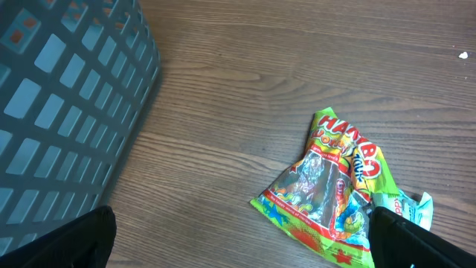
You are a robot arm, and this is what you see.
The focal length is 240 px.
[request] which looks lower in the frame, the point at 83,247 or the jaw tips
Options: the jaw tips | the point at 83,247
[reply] the point at 83,247
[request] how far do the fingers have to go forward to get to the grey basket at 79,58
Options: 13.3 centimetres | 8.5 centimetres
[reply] 13.3 centimetres
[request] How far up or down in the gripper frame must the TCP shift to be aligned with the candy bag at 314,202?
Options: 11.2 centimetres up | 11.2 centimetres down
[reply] 11.2 centimetres down
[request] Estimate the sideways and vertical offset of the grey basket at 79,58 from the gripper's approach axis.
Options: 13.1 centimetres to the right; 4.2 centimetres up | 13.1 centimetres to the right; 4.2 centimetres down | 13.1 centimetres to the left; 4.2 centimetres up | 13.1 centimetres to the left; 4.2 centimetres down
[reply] 13.1 centimetres to the left; 4.2 centimetres up
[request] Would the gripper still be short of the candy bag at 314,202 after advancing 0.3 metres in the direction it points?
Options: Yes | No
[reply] No
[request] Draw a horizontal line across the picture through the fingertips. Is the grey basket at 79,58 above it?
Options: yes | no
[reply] yes
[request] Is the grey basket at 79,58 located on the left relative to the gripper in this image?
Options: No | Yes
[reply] Yes
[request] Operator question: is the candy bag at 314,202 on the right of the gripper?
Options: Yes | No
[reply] Yes
